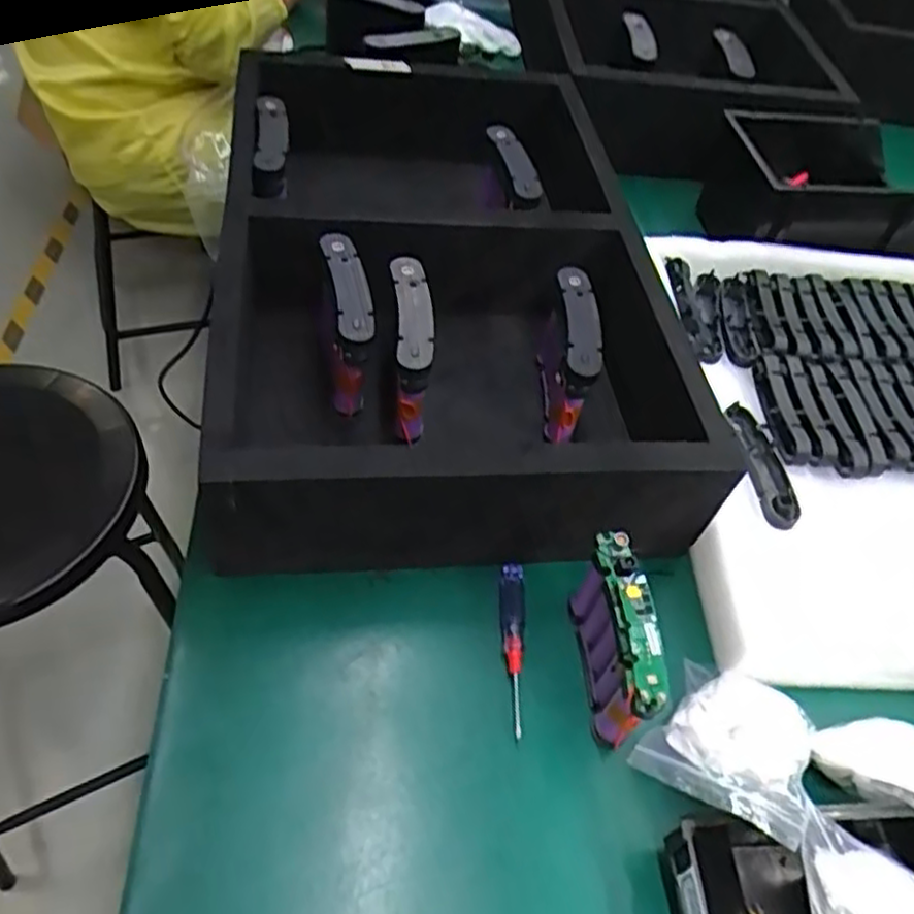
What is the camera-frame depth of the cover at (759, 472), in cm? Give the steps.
Opposite edges: (737, 402), (785, 530)
Physical span parallel to the image plane: about 11.4 cm
Span in the image = sqrt((785 - 737)^2 + (530 - 402)^2) = 137 px
Focal length: about 760 px
Distance from the camera = focal length * physical span / span in the image = 760 * 11.4 / 137 = 63.2 cm
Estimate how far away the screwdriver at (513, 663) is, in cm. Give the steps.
Opposite edges: (516, 565), (515, 740)
Physical span parallel to the image plane: about 12.2 cm
Span in the image = sqrt((516 - 515)^2 + (740 - 565)^2) = 175 px
Distance from the camera = focal length * physical span / span in the image = 760 * 12.2 / 175 = 53.0 cm
